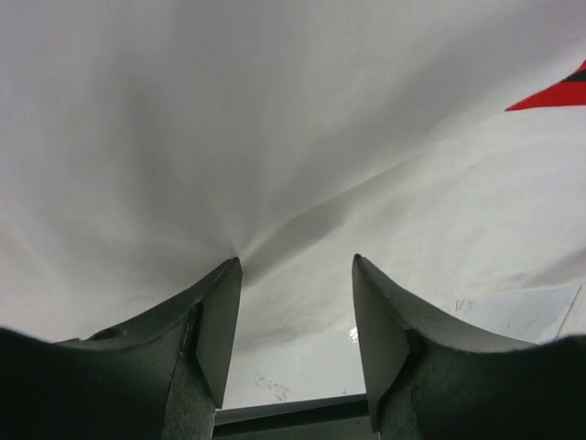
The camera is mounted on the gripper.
In this image, how far are the gripper's fingertips from the red graphic? Roughly is fine.
141 millimetres
